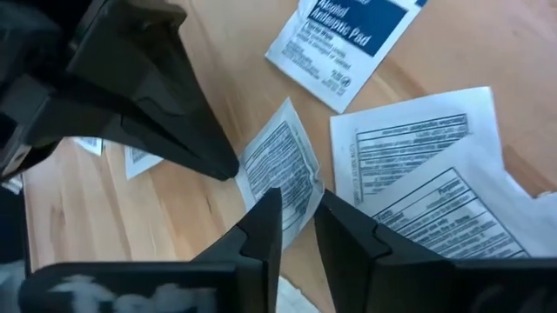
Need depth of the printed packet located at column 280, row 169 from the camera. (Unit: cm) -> Maybe 10.3 centimeters.
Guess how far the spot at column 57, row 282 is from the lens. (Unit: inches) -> I'd say 1.4 inches.
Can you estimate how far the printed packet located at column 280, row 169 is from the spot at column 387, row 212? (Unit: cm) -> They're about 3.9 centimeters apart.
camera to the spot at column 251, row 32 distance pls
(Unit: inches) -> The camera is 4.5 inches from the spot at column 251, row 32.
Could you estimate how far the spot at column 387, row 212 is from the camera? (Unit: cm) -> Somewhere near 8.0 centimeters.
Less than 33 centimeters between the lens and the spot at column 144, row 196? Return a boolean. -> true
